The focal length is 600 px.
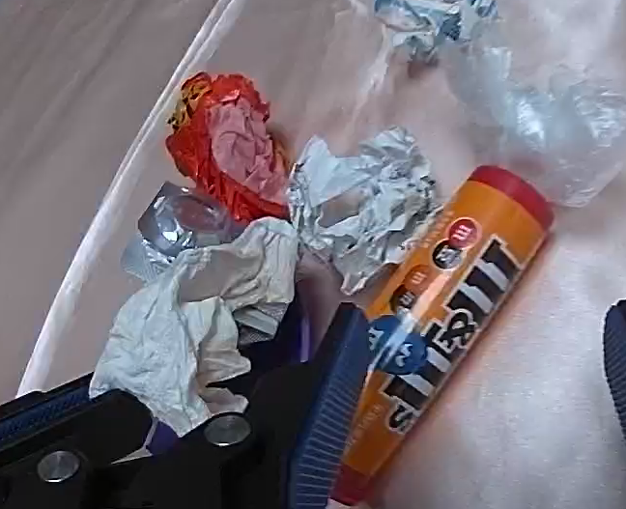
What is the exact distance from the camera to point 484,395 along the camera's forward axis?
15.4 cm

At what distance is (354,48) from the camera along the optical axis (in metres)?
0.242

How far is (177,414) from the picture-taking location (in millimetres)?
137

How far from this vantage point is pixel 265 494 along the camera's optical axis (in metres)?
0.078

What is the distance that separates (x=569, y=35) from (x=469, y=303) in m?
0.117

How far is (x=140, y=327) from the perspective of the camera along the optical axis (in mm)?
146

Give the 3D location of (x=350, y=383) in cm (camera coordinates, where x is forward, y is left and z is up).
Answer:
(11.3, -0.6, -2.5)

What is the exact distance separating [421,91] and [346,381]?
0.454 ft

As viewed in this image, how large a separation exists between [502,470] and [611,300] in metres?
0.055

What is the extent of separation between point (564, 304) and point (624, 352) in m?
0.056

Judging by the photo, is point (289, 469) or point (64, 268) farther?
point (64, 268)

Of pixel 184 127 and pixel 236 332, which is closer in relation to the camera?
pixel 236 332

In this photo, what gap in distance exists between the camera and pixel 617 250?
152 mm

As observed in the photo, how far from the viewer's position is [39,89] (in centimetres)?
38.6

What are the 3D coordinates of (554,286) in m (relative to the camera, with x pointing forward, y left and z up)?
(0.157, -0.067, -0.010)

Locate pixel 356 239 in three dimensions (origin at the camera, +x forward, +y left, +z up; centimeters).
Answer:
(17.3, -1.3, 0.5)

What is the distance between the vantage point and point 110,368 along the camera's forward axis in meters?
0.145

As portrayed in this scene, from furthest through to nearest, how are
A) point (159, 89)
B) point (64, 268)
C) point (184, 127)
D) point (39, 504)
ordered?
point (159, 89), point (64, 268), point (184, 127), point (39, 504)

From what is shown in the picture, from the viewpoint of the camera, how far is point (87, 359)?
0.234 m

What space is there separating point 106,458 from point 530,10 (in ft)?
0.699

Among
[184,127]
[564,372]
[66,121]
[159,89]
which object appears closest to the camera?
[564,372]

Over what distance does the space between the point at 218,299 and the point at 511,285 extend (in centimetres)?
7.6

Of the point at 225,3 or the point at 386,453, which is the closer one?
the point at 386,453
